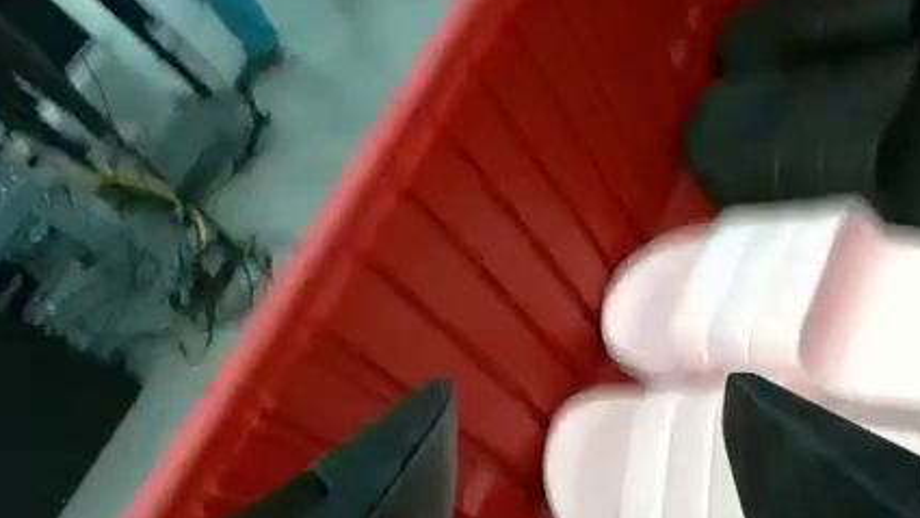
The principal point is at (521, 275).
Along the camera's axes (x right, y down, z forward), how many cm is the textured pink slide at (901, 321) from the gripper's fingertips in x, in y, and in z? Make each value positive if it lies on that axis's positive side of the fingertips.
(15.7, 0.1, 19.6)

